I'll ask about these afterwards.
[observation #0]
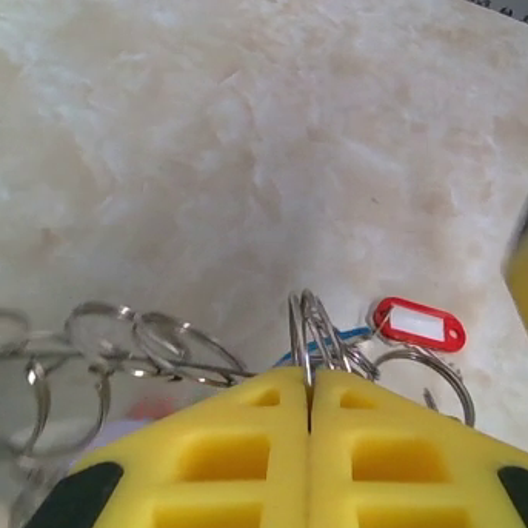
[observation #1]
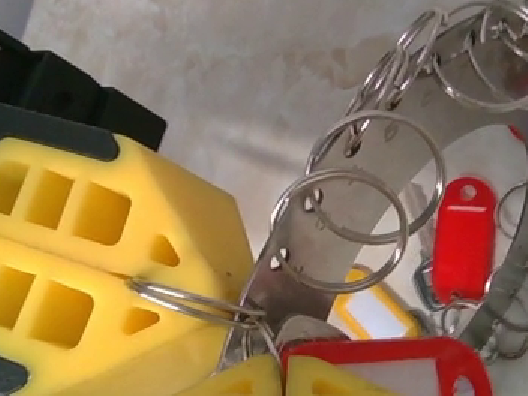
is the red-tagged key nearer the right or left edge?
right

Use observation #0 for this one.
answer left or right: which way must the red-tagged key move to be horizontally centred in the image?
left

